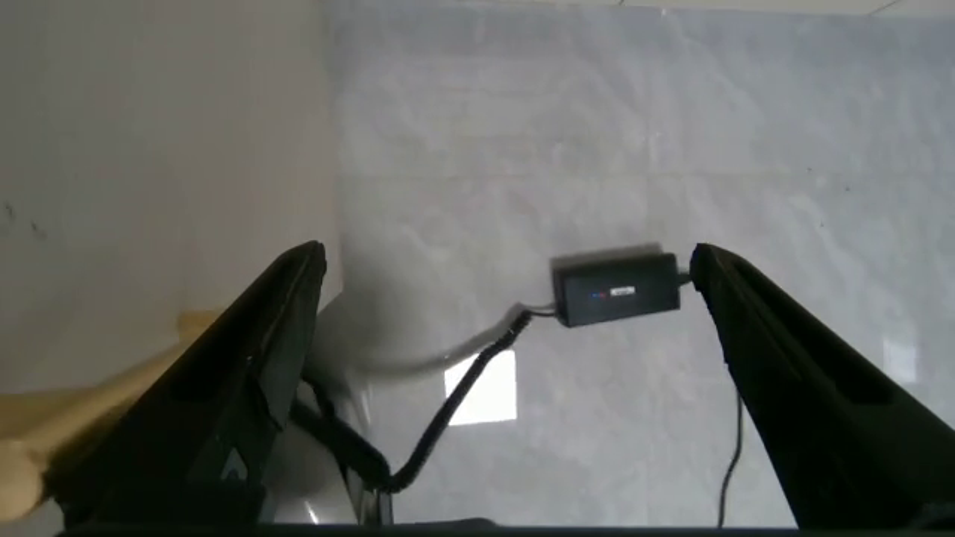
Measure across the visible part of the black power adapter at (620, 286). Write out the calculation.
True span ≈ 9.8 cm
Edge pixels: (617, 258), (624, 316)
Span in the image = √((624 − 617)² + (316 − 258)²) = 58 px
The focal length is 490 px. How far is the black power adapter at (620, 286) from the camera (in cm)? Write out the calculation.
Distance = focal length × true span / span in the image = 490 × 9.8 / 58 = 82.8 cm
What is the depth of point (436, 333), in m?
0.832
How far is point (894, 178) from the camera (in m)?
0.956
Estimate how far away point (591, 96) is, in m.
0.832
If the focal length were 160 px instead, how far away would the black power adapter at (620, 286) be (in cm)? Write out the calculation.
Distance = focal length × true span / span in the image = 160 × 9.8 / 58 = 27.0 cm
